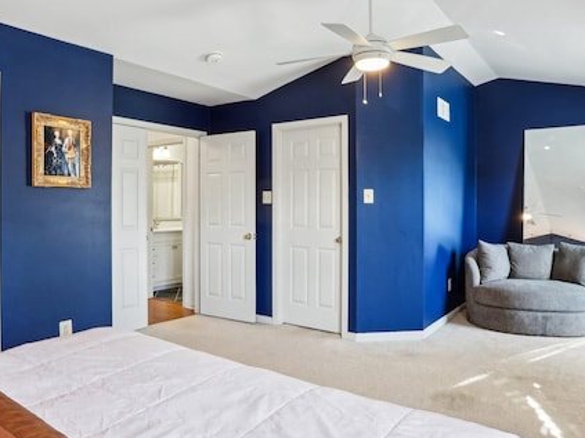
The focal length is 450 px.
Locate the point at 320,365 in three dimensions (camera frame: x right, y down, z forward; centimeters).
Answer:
(22, 115, 356)

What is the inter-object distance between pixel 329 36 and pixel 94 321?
9.89ft

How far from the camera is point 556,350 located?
3.88 m

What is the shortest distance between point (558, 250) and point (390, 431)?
14.8 feet

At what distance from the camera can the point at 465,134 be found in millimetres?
5353

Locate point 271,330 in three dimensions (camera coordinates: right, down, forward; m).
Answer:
(-0.21, 1.13, 4.55)

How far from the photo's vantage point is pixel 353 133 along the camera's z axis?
4.25m

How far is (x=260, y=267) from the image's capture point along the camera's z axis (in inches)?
192

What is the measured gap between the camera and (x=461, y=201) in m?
5.25

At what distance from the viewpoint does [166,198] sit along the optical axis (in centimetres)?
733

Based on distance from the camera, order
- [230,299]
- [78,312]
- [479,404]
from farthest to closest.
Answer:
[230,299] → [78,312] → [479,404]

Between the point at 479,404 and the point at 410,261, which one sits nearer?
the point at 479,404

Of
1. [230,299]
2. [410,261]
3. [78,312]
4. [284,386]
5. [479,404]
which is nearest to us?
[284,386]

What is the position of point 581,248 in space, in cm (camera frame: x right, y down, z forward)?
(303, 30, 469)

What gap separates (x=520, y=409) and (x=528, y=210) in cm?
321

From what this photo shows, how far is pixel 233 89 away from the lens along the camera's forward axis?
4.56 metres

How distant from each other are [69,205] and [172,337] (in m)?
1.60

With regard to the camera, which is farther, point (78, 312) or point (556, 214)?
point (556, 214)

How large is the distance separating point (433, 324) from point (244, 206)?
7.59 feet

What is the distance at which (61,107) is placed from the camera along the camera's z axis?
3.36 metres

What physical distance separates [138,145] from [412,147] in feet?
9.01

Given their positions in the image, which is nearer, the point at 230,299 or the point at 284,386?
the point at 284,386

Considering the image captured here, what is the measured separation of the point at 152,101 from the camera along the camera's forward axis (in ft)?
15.6
